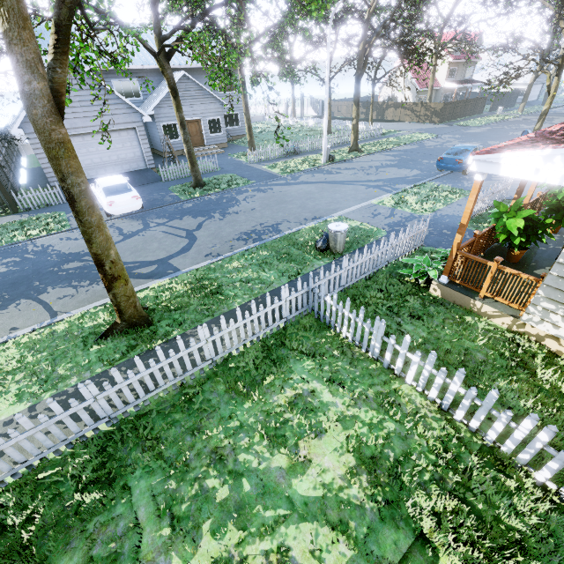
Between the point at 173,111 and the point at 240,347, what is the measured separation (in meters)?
23.6

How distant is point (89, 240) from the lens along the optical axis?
18.9ft

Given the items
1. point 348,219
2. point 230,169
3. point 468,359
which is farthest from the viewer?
point 230,169

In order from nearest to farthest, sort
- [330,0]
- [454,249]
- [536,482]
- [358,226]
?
1. [536,482]
2. [454,249]
3. [330,0]
4. [358,226]

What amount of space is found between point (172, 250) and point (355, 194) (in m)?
9.84

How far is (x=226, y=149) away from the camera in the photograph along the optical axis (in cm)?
2588

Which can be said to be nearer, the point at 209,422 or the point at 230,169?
the point at 209,422

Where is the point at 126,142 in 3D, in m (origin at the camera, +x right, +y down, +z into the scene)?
(-9.80, -8.80, 17.77)

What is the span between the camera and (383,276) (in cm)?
853

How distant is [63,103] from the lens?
4.75m

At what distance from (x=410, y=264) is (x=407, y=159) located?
15.6 m

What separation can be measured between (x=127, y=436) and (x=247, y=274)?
5245 millimetres

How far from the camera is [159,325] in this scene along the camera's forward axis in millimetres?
7258

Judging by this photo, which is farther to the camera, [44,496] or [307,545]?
[44,496]

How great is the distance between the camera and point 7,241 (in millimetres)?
12141

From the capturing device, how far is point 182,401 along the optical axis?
5.34 meters

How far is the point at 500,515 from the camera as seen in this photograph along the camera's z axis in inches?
149

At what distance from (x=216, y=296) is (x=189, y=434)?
3908 mm

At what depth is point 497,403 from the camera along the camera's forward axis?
4996 millimetres

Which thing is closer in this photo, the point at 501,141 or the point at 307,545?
the point at 307,545

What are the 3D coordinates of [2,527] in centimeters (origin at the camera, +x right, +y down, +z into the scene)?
(-391, 343, 394)

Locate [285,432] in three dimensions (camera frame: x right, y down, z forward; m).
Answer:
(0.05, 2.55, 4.78)

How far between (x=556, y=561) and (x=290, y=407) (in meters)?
3.67
